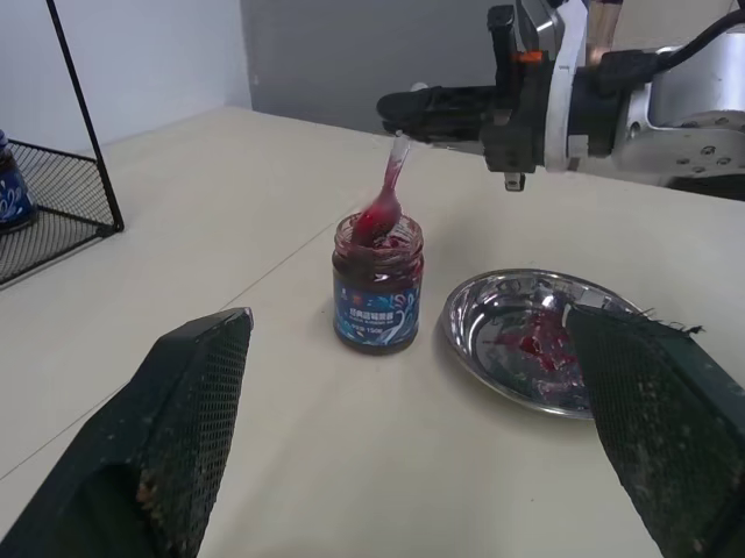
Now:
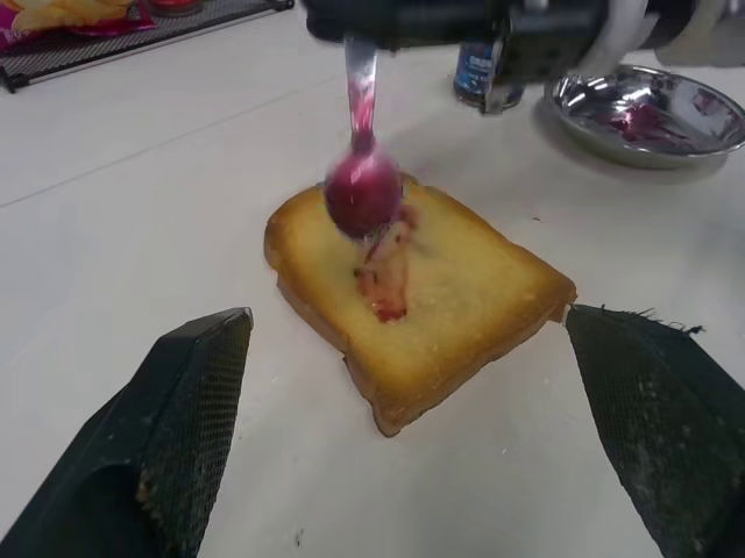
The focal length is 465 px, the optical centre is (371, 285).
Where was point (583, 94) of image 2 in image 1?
[483, 314]
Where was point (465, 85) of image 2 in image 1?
[350, 334]
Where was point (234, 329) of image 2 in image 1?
on the gripper
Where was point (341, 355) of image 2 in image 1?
out of view
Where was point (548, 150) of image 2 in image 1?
[471, 416]
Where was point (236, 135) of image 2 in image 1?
hidden
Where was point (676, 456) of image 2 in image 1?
on the gripper
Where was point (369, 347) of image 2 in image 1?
out of view
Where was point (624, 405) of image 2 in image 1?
on the gripper
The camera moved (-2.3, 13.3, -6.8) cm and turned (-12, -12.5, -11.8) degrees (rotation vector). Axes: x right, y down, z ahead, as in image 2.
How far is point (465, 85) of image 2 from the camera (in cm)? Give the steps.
Same point in image 1: (350, 334)
Lens distortion: small
Corrected for the turn = (350, 334) rotated by (12, 12.5, 11.8) degrees = (452, 242)
Parallax in y = 242 − 85 = 157 px
Pixels from centre = 242 − 285 = -43 px
Depth = (focal length × move down − pixels from centre × move ahead) / parallax = (465 × 13.3 − (-43) × (-6.8)) / 157 = (6184.5 − 292.4) / 157 = 5892.1 / 157 = 37.5 cm
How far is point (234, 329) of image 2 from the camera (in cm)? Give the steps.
Same point in image 1: it moves with the camera, so can't triangulate
Estimated depth ≈ 9.3 cm
